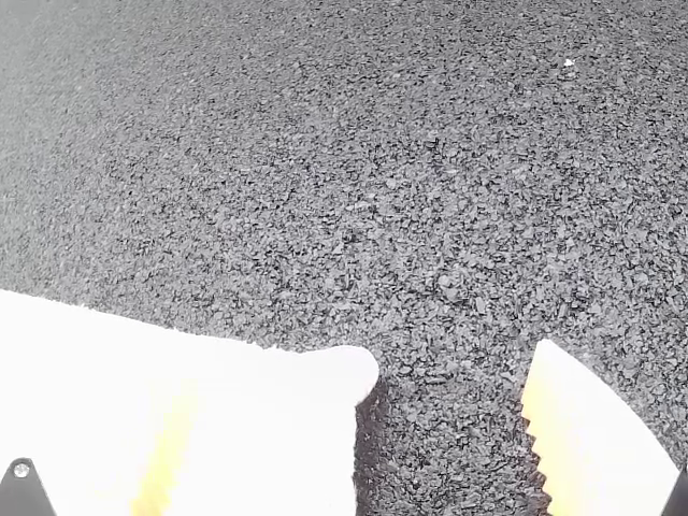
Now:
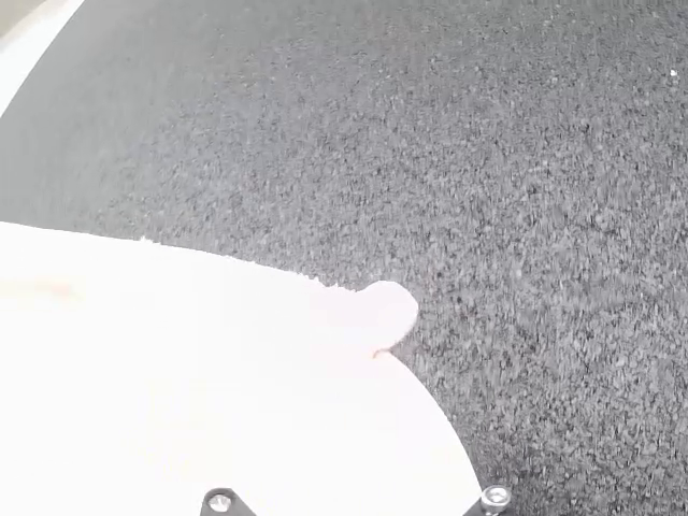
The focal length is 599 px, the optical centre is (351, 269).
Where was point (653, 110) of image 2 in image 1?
[535, 115]
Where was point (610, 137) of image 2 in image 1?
[468, 156]
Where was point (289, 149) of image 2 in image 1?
[77, 179]
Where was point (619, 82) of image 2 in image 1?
[488, 77]
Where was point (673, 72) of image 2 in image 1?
[568, 62]
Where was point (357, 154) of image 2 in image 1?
[142, 185]
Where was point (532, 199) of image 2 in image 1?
[348, 251]
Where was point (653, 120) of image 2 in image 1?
[534, 131]
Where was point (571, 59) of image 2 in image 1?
[422, 48]
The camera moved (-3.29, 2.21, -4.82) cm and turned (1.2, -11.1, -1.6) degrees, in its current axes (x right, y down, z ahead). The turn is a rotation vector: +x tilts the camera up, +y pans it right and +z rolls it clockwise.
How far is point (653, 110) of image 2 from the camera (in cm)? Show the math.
Match in image 1: (535, 115)
Lens distortion: too large to triangulate
Estimated depth ≈ 17.7 cm
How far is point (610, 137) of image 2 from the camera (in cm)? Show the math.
Match in image 1: (468, 156)
Lens distortion: too large to triangulate
Estimated depth ≈ 18.2 cm
